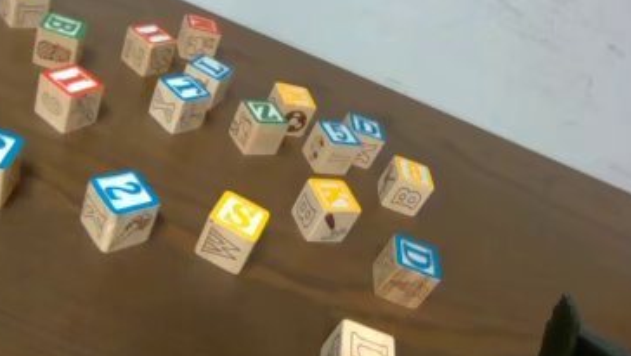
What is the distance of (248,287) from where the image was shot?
12.80 inches

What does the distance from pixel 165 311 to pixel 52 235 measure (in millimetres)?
74

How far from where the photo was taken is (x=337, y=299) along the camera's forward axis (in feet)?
1.149

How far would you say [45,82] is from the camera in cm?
33.9

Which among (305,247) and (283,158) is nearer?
(305,247)

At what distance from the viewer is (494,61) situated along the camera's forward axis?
609mm

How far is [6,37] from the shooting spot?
0.405 meters

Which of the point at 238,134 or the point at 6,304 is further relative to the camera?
the point at 238,134

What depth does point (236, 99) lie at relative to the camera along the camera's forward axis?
1.573ft

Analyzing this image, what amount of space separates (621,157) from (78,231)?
593mm

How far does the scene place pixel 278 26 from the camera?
0.600 meters

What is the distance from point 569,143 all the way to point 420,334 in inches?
15.38

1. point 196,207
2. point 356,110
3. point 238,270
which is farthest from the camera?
point 356,110

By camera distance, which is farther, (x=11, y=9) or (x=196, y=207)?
(x=11, y=9)

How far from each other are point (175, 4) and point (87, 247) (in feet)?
1.165

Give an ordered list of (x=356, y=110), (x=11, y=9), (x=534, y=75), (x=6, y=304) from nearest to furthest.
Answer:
(x=6, y=304) → (x=11, y=9) → (x=356, y=110) → (x=534, y=75)

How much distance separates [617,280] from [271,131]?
1.109 ft

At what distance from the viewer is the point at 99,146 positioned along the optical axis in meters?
0.358

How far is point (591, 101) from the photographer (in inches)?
24.73

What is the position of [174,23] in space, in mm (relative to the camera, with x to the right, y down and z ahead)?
(-139, -151, 540)

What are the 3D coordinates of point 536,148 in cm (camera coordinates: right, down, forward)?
(24.3, -3.3, 66.2)

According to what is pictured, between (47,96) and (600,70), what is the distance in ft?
1.746

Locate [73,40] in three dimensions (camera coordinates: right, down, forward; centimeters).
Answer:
(-17.4, -9.9, 38.7)
